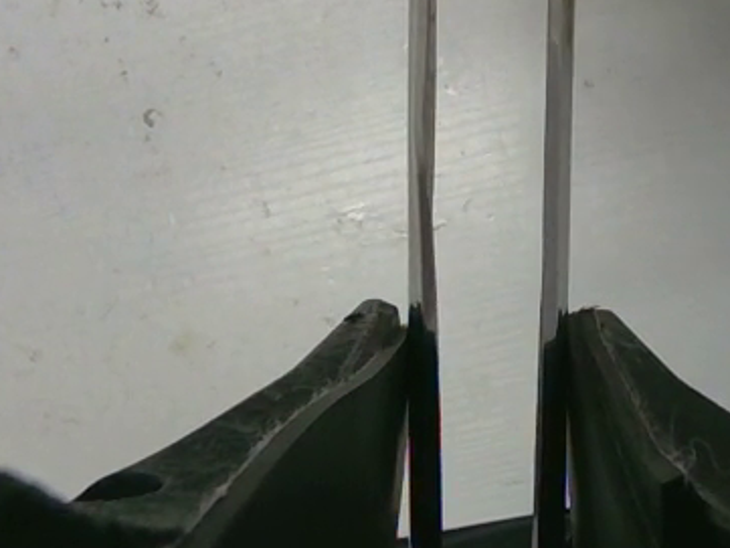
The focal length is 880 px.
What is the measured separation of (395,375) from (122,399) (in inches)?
9.65

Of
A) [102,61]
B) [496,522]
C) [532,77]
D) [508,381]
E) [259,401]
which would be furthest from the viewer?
[496,522]

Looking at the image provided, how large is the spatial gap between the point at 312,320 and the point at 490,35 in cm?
11.5

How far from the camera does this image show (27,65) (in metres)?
0.29

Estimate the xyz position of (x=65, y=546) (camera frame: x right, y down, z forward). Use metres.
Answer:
(-0.011, 0.010, 0.036)

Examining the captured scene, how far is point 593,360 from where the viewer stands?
0.353 ft

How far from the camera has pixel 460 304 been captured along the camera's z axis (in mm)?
292

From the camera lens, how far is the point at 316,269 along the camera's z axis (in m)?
0.30

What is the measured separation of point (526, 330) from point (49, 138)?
0.547 ft

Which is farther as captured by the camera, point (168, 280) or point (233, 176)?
point (168, 280)

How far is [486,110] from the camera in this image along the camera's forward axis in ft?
0.86

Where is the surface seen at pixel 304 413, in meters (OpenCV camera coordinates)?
(-0.006, 0.014, 0.094)

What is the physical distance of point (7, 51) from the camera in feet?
0.94

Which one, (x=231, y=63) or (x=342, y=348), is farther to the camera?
(x=231, y=63)

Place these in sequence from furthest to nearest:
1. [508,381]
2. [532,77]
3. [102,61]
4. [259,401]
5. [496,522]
[496,522]
[508,381]
[102,61]
[532,77]
[259,401]

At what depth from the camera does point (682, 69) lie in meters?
0.24

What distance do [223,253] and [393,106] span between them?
7.9 centimetres

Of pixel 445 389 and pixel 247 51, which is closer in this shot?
pixel 247 51

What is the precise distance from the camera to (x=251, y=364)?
0.32m

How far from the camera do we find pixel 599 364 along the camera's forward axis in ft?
0.34

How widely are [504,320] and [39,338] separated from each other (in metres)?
0.17

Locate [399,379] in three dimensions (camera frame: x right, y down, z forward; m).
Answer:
(0.005, 0.013, 0.114)

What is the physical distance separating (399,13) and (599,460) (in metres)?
0.20
